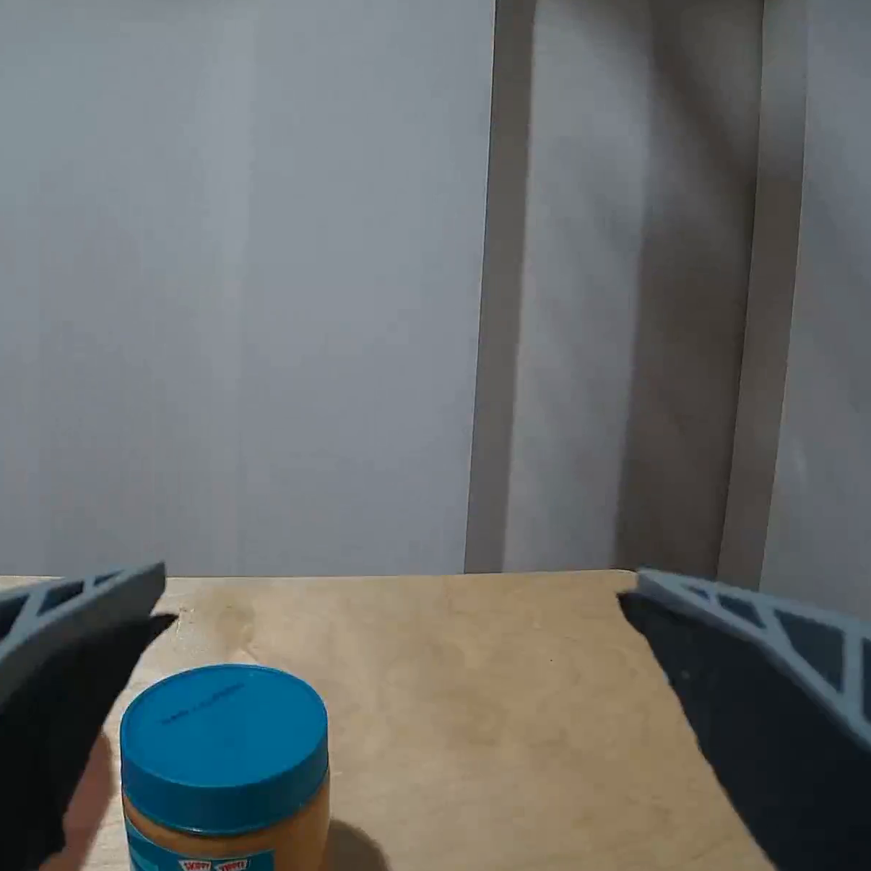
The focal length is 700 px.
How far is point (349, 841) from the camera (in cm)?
29.7
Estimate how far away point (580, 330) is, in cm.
177.5
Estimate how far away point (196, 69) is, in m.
1.53
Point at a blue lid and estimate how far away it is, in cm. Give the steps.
Pixel: (219, 744)
Edge pixels: (120, 750), (326, 750)
Span in the image = 326 - 120 = 206 px
Physical span ≈ 6.9 cm
Depth = focal length × physical span / span in the image = 700 × 6.9 / 206 = 23.4 cm
